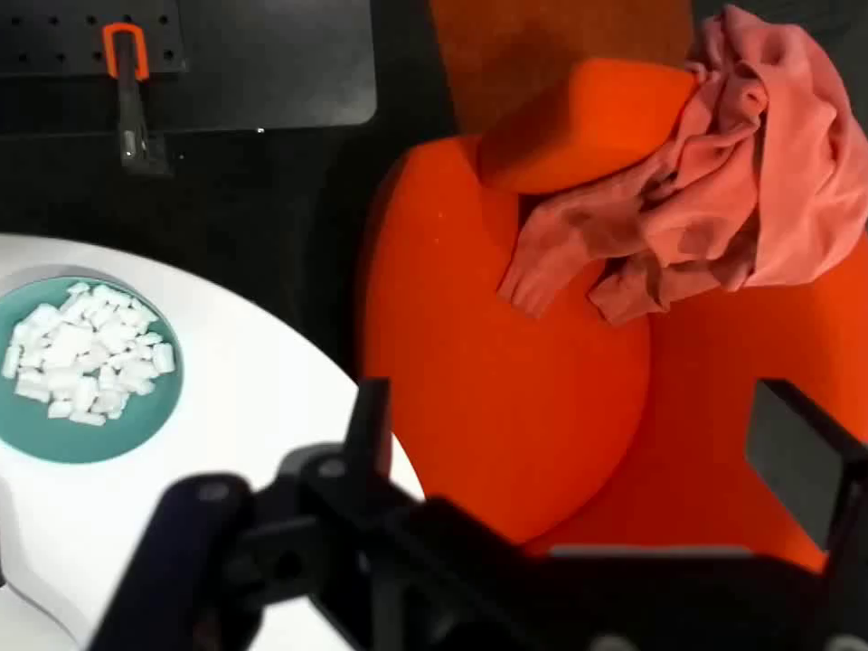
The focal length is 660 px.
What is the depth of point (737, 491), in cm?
106.4
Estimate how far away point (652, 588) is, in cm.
8.9
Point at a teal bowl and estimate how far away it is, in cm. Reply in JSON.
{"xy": [66, 441], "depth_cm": 63.2}
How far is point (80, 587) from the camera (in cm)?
69.6
